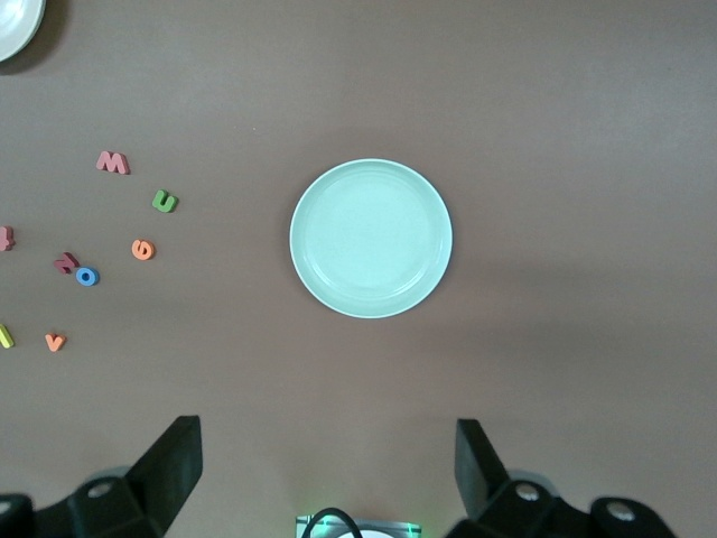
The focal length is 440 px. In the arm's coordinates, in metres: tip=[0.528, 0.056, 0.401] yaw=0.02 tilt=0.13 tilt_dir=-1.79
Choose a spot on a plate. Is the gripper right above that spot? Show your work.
Plate: at (370, 235)
Where the gripper would land: (358, 243)
Error right in the image ≈ 0.014 m
Error up in the image ≈ 0.010 m
Image right, in the arm's axes = (cos(yaw), sin(yaw)) = (cos(0.02), sin(0.02)) = (1.000, 0.020)
Image up, in the arm's axes = (-sin(yaw), cos(yaw)) = (-0.020, 1.000)
Move = error right × image right + error up × image up = 0.014 × (1.000, 0.020) + 0.010 × (-0.020, 1.000) = (0.014, 0.010) m
New position = tip + move = (0.528, 0.056) + (0.014, 0.010) = (0.542, 0.066) m
Distance to move = √(0.014² + 0.010²) = 0.017 m
Lined up (within 0.02 m)? 0.017 < 0.02, so yes
